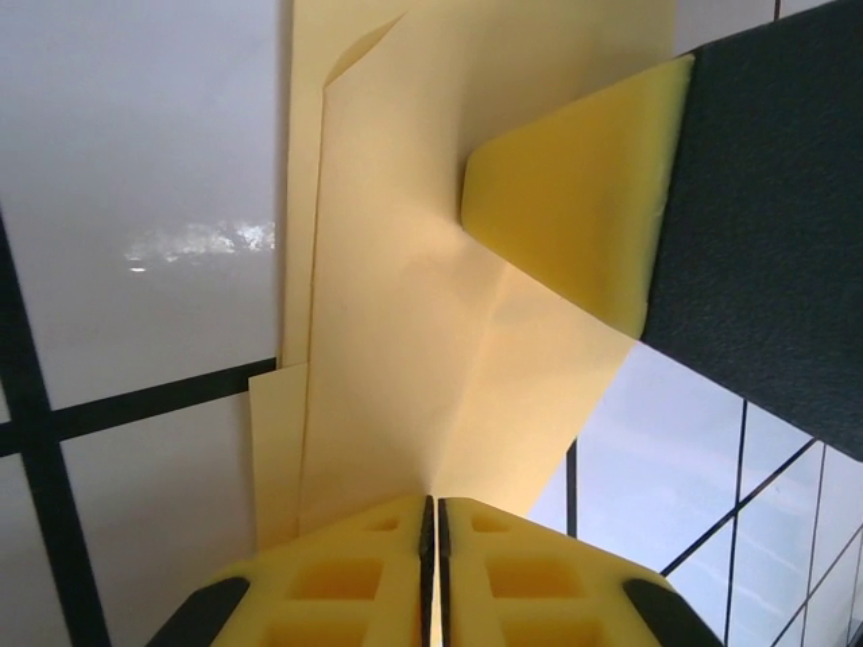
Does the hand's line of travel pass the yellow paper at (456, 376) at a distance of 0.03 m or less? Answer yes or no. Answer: yes
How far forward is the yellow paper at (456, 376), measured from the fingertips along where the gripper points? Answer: 0.019 m
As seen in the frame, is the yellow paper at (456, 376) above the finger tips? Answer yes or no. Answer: yes
